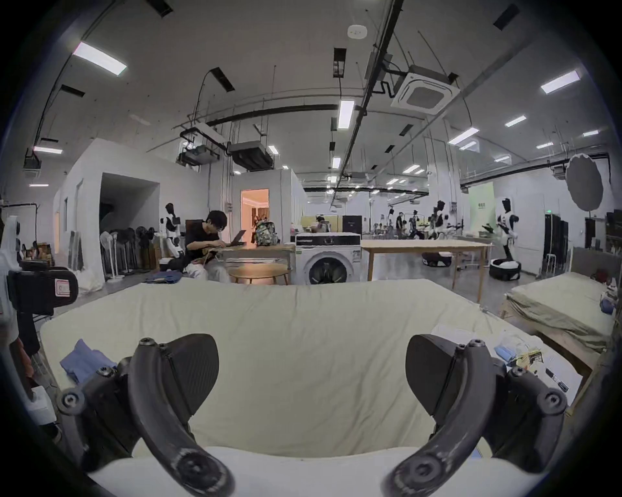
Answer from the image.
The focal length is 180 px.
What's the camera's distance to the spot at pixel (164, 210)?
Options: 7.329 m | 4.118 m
4.118 m
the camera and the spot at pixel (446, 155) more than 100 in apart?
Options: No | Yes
Yes
